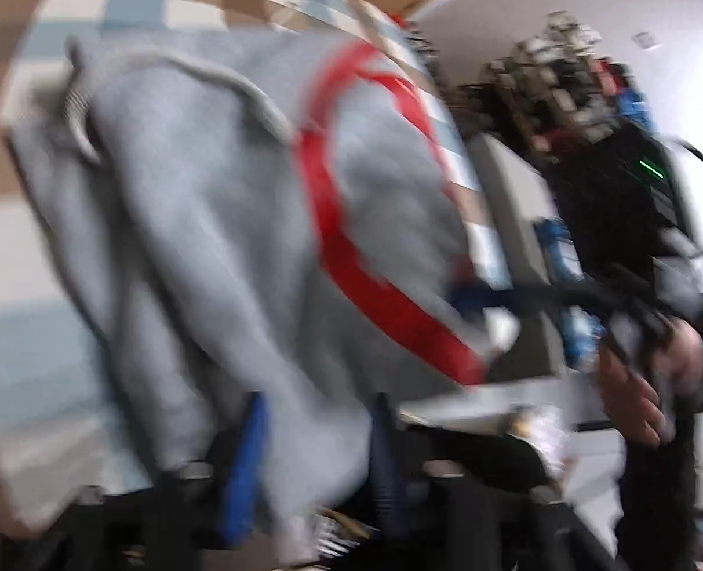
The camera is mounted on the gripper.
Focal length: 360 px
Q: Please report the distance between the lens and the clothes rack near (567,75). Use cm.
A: I'd estimate 111.8 cm.
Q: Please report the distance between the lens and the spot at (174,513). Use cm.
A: I'd estimate 5.5 cm.
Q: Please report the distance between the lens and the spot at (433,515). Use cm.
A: I'd estimate 6.8 cm.
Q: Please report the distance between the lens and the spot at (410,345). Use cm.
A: I'd estimate 15.9 cm.
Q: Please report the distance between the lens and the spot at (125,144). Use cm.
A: I'd estimate 11.9 cm.
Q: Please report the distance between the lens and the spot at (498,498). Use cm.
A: I'd estimate 7.0 cm.
